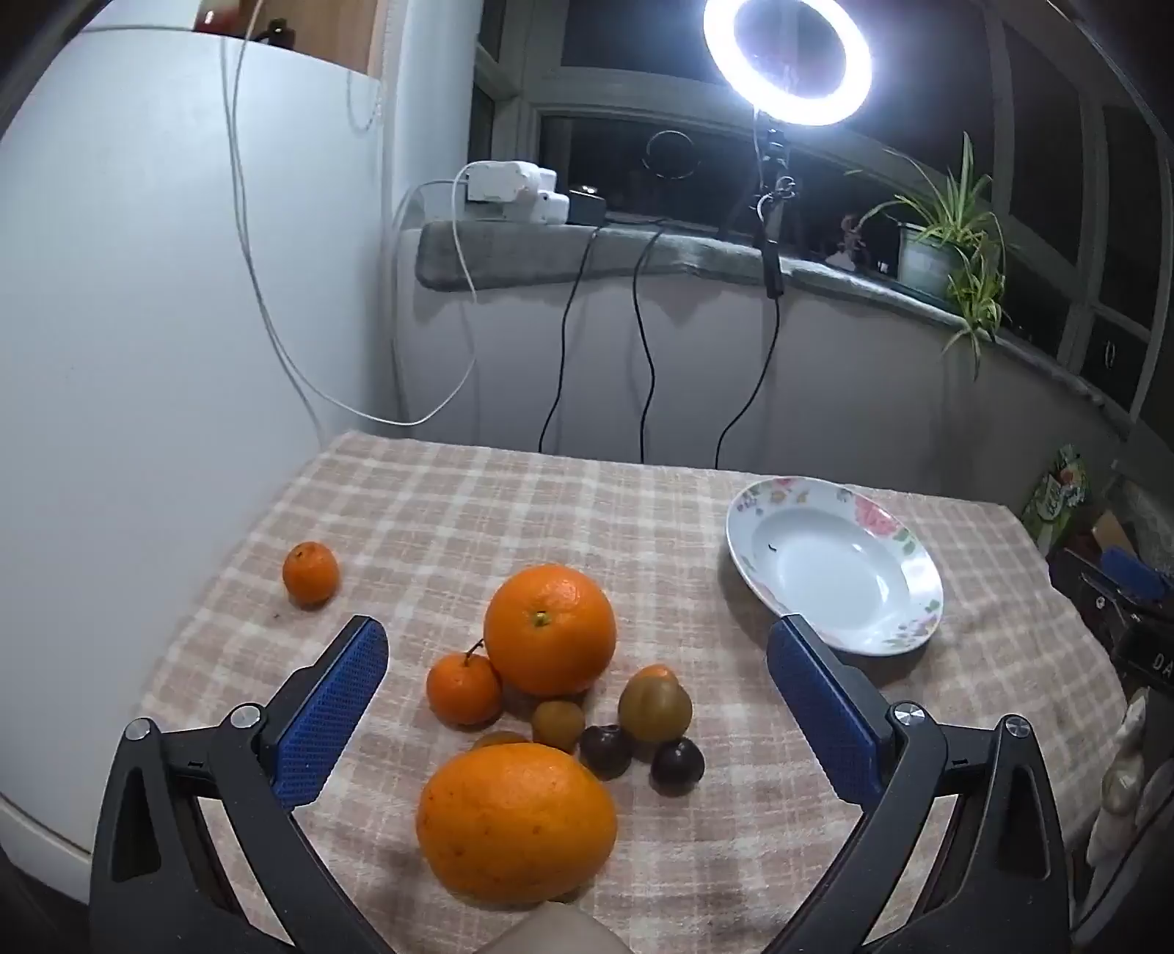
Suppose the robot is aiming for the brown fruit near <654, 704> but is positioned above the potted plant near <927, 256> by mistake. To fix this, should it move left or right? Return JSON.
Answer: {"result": "left"}
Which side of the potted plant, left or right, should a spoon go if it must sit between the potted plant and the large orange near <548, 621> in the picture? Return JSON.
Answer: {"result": "left"}
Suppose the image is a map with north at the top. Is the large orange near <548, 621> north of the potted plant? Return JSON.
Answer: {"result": "no"}
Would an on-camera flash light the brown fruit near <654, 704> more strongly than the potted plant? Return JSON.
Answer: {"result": "yes"}
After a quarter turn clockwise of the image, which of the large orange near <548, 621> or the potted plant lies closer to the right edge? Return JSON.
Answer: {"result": "the potted plant"}
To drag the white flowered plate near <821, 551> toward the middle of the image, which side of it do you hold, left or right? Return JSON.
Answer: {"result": "left"}
